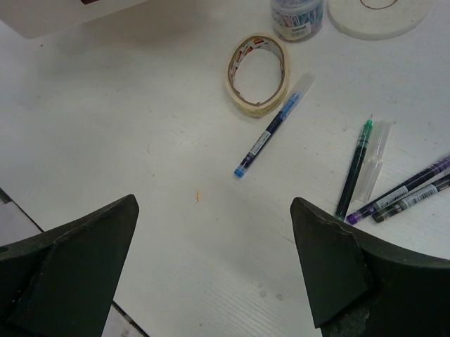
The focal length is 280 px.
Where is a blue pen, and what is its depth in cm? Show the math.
Pixel: (305, 82)
Edges: (237, 178), (310, 74)
Size in pixels = √((310 - 237)² + (178 - 74)²) = 127 px
Actual size ≈ 14.5 cm
Depth = focal length × actual size / size in pixels = 280 × 14.5 / 127 = 32.0 cm
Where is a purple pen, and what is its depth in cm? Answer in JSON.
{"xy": [441, 165], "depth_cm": 24.8}
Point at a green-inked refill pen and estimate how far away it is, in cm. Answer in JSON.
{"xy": [360, 152], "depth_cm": 26.9}
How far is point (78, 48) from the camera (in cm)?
43.2
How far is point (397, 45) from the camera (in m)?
0.299
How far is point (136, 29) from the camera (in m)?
0.410
